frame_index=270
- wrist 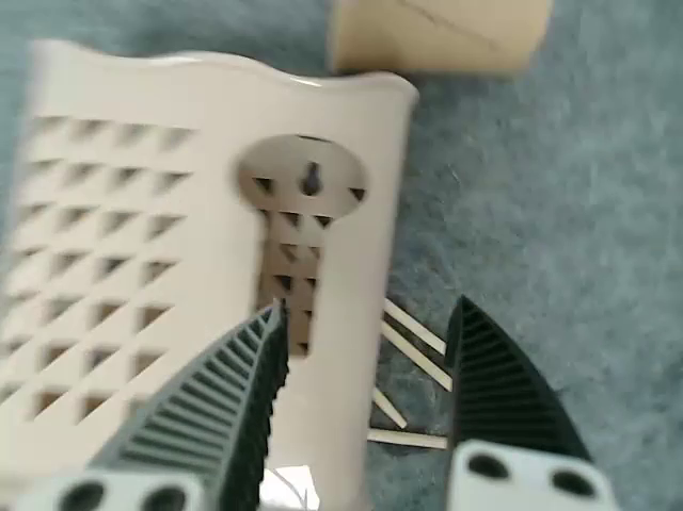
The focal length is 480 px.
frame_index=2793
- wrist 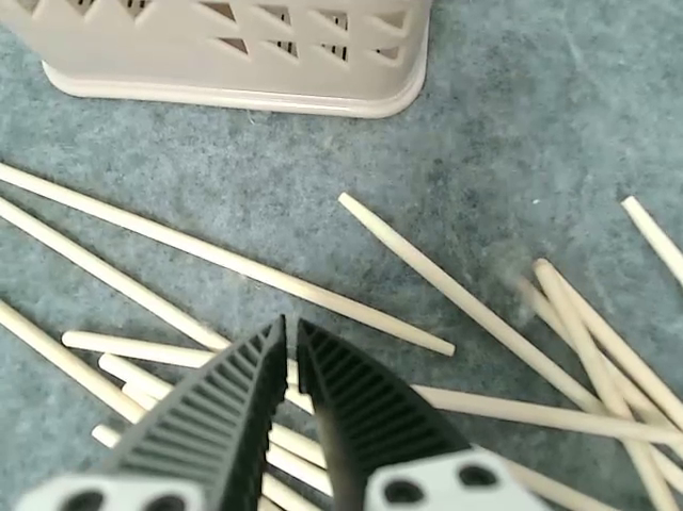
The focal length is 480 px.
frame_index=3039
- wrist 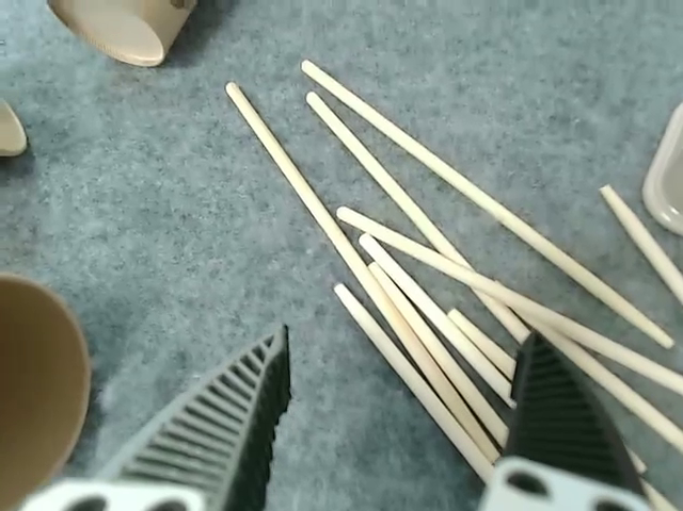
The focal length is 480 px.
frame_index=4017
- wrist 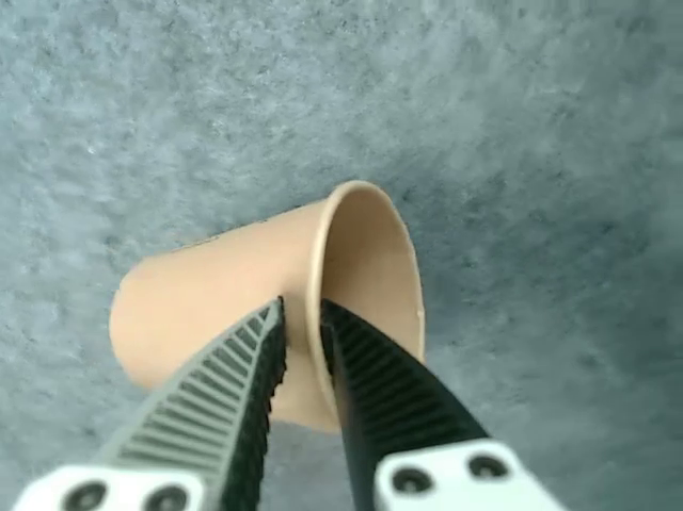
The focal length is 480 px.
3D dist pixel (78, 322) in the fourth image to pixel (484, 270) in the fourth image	6 inches
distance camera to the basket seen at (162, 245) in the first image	8 inches
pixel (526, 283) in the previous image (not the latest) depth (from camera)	7 inches
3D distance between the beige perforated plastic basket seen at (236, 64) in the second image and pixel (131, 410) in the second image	5 inches
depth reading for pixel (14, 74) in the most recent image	7 inches
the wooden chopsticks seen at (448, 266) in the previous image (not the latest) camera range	7 inches
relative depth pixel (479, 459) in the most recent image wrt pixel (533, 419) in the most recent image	-4 inches
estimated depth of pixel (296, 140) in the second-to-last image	8 inches
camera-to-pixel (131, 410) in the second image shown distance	6 inches
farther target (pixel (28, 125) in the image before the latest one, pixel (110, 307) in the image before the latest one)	pixel (28, 125) in the image before the latest one
